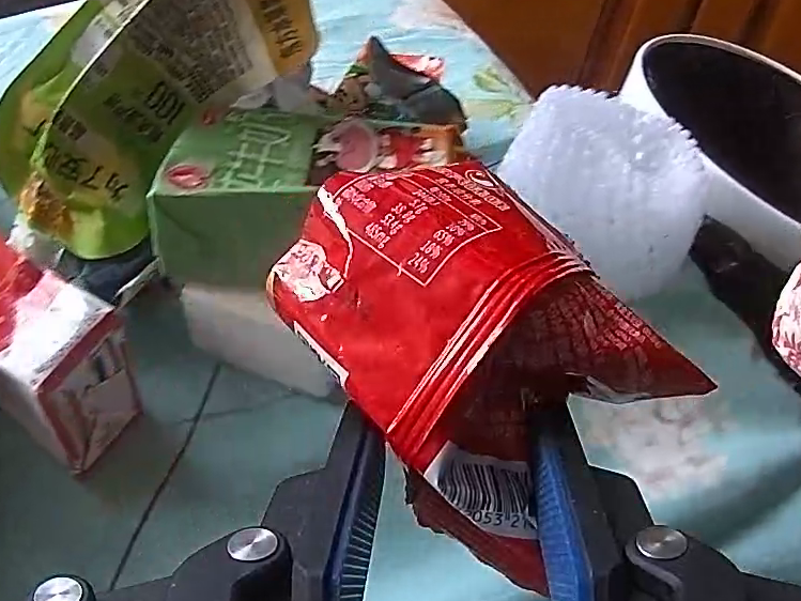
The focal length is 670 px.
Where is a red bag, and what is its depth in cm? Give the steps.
Location: (447, 311)
Endpoints: (373, 428), (566, 237)
Apparent span = sqrt((566 - 373)^2 + (428 - 237)^2) = 272 px
True span: about 5.1 cm
Distance = focal length * true span / apparent span = 670 * 5.1 / 272 = 12.6 cm
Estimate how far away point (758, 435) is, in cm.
23.7
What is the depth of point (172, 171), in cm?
18.5
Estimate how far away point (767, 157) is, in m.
0.443
